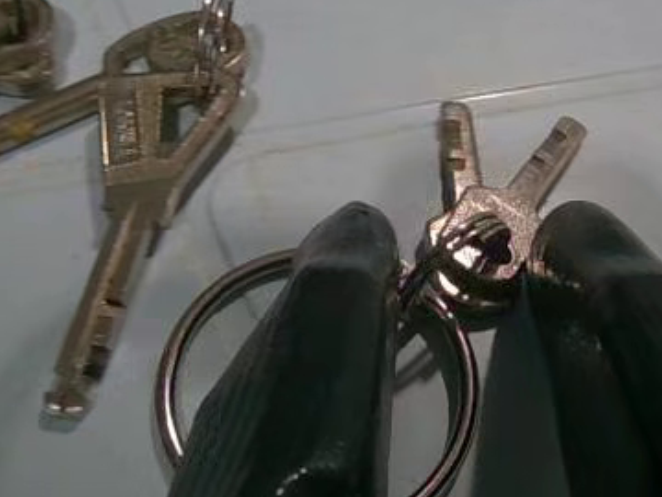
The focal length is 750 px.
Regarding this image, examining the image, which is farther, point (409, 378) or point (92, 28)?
point (92, 28)

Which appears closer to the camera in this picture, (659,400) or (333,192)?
(659,400)

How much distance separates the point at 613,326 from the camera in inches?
2.79

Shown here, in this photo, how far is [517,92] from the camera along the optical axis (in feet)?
0.413

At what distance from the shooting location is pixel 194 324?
10.1 centimetres

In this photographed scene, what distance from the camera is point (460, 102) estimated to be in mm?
122

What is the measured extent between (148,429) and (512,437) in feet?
0.147

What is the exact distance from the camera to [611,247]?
0.087m

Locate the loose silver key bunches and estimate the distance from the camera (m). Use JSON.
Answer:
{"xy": [105, 111], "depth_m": 0.111}

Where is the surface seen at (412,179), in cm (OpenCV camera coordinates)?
(1.3, -1.1, 11.4)

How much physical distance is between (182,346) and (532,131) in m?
0.064

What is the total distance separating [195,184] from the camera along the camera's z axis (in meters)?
0.113

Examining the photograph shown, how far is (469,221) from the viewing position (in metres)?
0.114

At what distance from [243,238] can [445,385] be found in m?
0.035

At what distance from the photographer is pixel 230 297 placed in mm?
105

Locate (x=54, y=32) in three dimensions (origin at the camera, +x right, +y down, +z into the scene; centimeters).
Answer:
(-4.5, -3.5, 12.3)

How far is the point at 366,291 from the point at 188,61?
5.8 cm

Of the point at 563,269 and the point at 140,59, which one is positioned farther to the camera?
the point at 140,59
